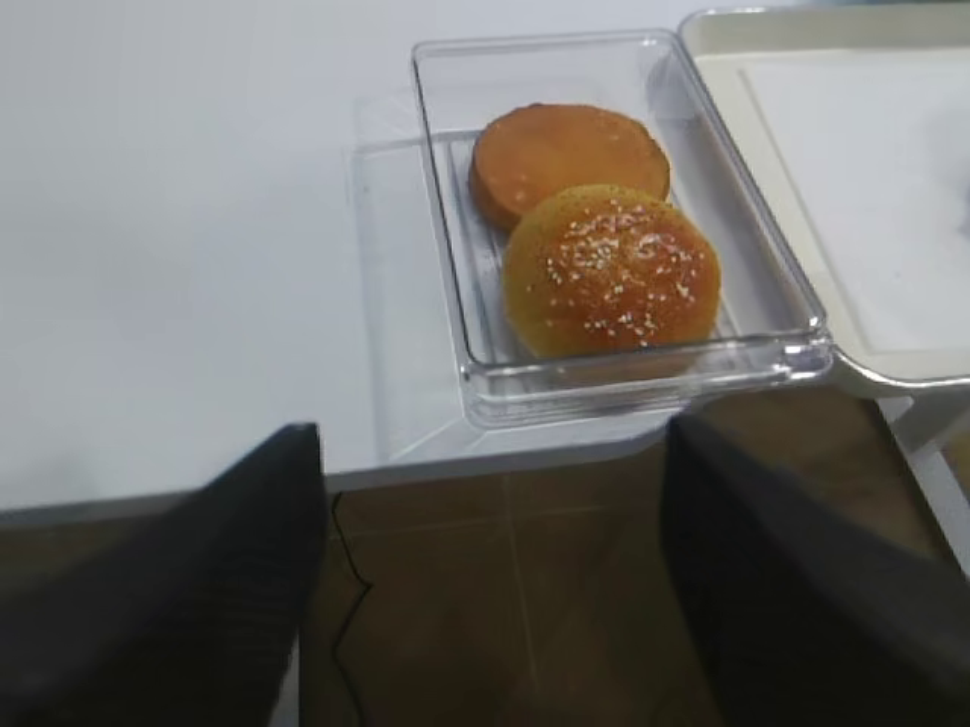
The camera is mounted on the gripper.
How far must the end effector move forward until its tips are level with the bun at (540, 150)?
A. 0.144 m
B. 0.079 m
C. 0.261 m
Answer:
C
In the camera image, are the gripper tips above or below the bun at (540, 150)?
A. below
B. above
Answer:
A
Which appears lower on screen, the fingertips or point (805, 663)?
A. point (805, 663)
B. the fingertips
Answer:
A
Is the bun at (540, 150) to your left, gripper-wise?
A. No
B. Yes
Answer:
A
